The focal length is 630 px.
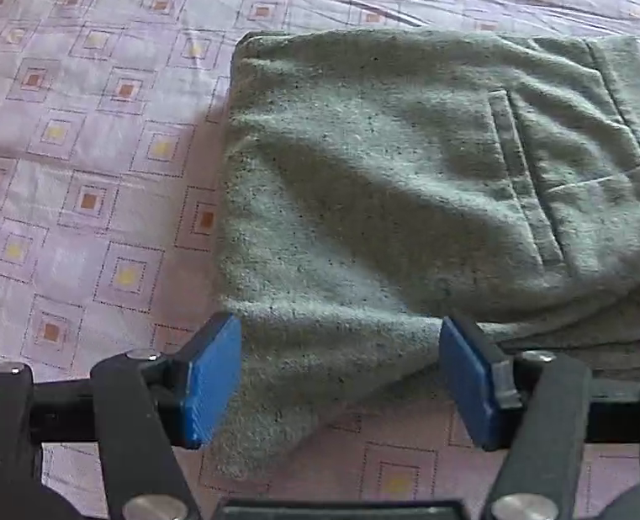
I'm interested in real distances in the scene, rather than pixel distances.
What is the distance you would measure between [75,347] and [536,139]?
0.279 m

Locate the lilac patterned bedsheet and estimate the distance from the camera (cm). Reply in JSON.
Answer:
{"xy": [18, 103], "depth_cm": 40.3}

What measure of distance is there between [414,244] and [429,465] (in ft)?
0.360

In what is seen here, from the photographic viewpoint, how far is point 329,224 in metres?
0.318

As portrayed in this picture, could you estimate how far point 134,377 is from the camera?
0.098 metres

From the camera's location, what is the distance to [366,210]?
31.3 centimetres

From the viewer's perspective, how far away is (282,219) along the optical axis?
319mm

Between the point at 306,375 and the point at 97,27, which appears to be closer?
the point at 306,375

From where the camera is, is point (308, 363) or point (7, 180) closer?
point (308, 363)

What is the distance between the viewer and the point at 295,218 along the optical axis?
1.048 ft

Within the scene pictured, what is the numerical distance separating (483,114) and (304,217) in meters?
0.111

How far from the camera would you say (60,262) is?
354mm

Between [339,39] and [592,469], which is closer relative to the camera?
[592,469]

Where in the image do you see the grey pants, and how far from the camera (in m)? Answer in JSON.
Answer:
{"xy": [446, 204], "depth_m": 0.298}

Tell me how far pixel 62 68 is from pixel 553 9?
1.189 feet

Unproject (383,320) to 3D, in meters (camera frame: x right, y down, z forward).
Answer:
(0.029, 0.028, 0.287)

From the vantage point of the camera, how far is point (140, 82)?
15.84 inches

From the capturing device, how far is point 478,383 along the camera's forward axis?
109 mm

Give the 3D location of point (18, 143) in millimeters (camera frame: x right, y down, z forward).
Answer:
(-209, -75, 390)
